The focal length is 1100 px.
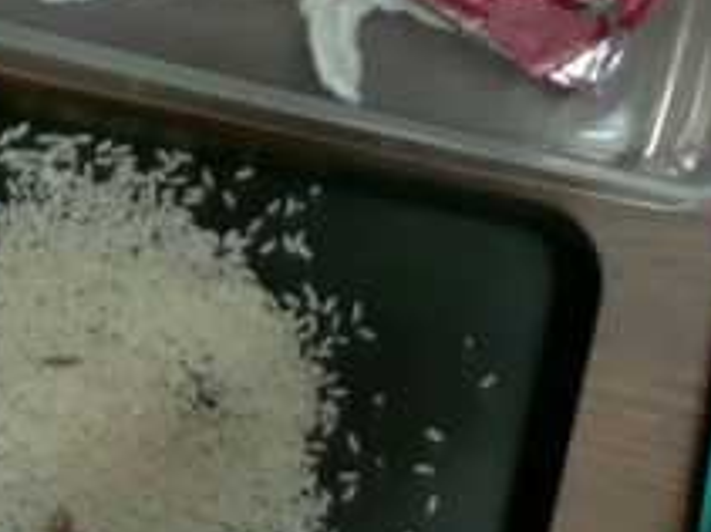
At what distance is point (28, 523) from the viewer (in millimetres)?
389

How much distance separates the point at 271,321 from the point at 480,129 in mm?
96

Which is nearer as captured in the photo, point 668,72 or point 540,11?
point 540,11

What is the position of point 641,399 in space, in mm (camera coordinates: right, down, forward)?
(100, 47, 374)

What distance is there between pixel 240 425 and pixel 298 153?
3.68 inches

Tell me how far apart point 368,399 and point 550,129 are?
11.1cm

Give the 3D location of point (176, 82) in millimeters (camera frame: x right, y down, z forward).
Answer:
(-48, -52, 319)

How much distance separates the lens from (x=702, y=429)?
0.373 m

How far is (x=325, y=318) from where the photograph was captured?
379mm

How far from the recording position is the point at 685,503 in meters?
0.374

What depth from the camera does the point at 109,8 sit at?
37.6cm

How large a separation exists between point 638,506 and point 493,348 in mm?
76

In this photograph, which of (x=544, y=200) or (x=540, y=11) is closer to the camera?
(x=540, y=11)

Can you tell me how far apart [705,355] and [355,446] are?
0.410ft

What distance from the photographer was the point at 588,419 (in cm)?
37.6

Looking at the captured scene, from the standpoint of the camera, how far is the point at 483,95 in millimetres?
369

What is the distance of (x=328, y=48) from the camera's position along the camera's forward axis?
13.78 inches

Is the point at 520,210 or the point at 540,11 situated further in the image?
the point at 520,210

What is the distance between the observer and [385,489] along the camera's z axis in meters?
0.380

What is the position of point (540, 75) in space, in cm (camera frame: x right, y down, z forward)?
(5.8, -6.0, 33.7)

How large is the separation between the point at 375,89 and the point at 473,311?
82 mm
